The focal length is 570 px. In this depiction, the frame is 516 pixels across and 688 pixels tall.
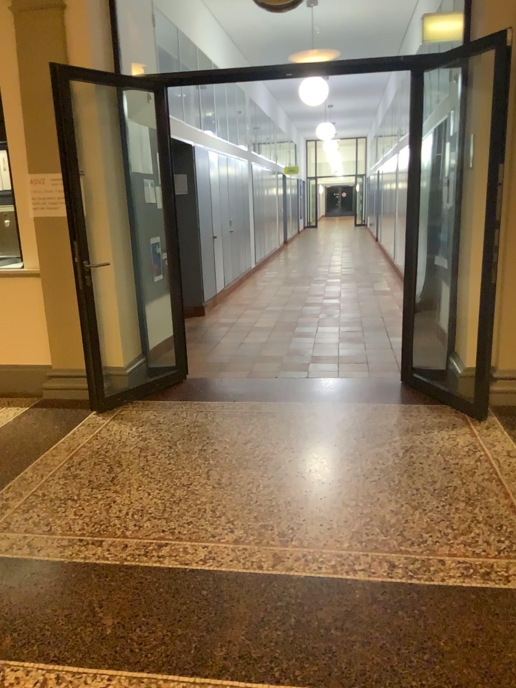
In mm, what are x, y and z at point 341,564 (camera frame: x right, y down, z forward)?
(338, 912, 2281)

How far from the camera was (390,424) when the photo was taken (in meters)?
3.62

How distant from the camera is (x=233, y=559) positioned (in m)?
2.35

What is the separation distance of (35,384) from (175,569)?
8.62 feet

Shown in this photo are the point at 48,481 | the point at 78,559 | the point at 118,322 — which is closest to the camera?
the point at 78,559

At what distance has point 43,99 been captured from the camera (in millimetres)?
4078

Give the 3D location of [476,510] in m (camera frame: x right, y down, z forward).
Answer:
(1.00, 0.80, 2.61)

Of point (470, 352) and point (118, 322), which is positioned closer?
point (470, 352)

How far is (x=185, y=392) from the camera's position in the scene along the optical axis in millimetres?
4359

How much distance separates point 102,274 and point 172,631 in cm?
283

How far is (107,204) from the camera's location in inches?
164

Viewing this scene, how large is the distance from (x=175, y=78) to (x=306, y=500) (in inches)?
127

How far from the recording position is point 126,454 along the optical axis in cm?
337

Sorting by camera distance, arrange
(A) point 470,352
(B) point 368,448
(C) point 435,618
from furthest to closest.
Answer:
(A) point 470,352
(B) point 368,448
(C) point 435,618

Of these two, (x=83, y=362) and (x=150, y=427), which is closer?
(x=150, y=427)

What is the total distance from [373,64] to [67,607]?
12.6 feet

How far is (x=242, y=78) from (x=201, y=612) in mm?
3676

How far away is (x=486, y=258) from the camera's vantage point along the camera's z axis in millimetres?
3789

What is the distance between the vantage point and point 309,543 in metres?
2.43

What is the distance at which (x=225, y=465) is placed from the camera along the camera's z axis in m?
3.19

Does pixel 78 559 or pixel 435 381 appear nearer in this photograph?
pixel 78 559

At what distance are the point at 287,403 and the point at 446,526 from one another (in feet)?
5.64

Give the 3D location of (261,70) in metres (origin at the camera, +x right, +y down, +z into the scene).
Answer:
(0.03, -2.00, 4.28)
